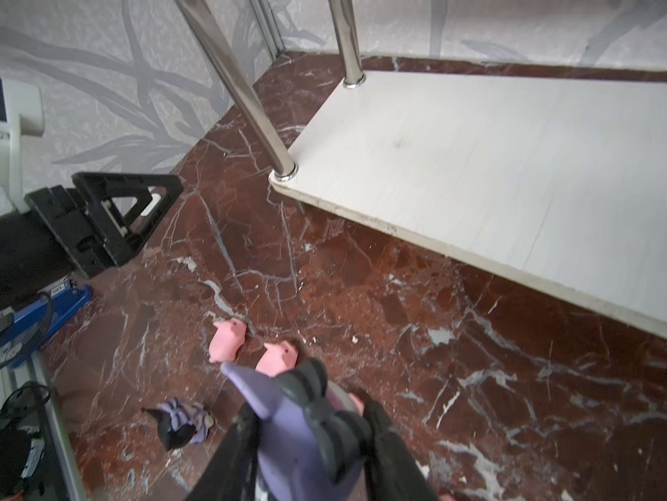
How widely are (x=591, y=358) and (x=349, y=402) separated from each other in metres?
0.24

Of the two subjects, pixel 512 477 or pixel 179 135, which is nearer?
pixel 512 477

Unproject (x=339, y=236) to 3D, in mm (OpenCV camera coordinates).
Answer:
(6, -16, 348)

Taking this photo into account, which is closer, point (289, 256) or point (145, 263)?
point (289, 256)

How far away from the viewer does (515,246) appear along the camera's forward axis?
222 millimetres

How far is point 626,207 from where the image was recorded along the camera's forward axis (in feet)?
0.71

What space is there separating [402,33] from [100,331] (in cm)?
66.1

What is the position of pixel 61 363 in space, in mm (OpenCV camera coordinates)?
(-391, 151, 368)

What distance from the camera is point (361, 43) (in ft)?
1.84

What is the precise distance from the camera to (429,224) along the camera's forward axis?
0.25m

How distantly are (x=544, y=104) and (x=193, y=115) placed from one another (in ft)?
2.04

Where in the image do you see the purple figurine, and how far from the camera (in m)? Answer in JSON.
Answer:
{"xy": [264, 395], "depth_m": 0.082}

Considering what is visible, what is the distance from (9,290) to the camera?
175 millimetres

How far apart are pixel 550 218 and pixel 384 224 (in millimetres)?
122

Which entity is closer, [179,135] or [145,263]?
[145,263]

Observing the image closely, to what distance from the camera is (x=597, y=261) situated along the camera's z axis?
0.668 feet

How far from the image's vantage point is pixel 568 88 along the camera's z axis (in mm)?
281

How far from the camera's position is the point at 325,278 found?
12.82 inches
